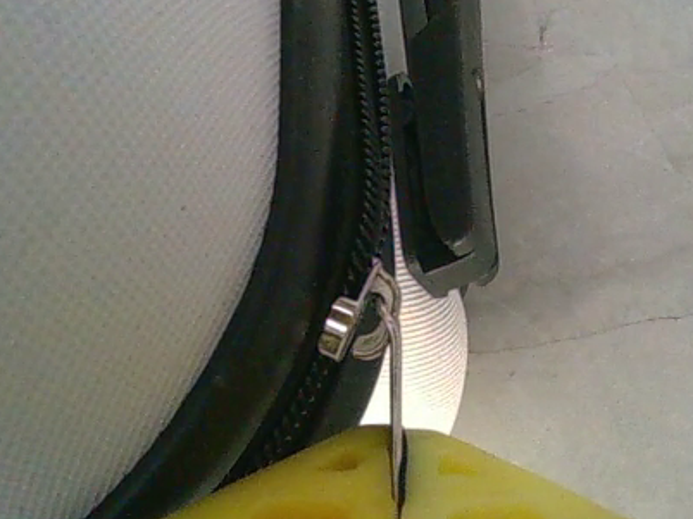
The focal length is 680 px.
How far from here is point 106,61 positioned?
0.230 feet

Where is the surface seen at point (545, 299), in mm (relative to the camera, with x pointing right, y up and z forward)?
(55, -11, 185)

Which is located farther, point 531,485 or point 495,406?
point 495,406

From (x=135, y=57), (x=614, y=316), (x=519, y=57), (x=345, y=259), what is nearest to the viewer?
(x=135, y=57)

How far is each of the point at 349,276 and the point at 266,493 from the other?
0.102 ft

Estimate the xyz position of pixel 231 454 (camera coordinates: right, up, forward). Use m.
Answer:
(-0.014, -0.023, 0.085)

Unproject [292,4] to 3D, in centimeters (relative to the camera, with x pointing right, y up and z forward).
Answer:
(-0.7, 3.4, 8.9)

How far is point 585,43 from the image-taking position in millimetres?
206

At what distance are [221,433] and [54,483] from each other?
0.02 metres

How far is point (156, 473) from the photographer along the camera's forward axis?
77 millimetres

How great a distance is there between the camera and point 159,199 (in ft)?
0.25

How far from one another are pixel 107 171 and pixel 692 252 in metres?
0.15

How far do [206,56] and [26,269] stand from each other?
31mm

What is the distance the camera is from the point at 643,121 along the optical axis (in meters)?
0.19

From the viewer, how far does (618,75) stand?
0.20 metres

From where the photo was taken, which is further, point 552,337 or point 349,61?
point 552,337

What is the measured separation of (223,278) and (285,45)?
0.03m

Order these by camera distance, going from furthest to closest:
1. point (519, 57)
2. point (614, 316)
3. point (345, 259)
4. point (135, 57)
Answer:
1. point (519, 57)
2. point (614, 316)
3. point (345, 259)
4. point (135, 57)

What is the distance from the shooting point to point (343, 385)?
0.10 metres

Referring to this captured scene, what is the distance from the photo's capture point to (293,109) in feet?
0.29

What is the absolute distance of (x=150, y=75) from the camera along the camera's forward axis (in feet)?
0.24

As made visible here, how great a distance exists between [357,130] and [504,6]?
0.16 meters
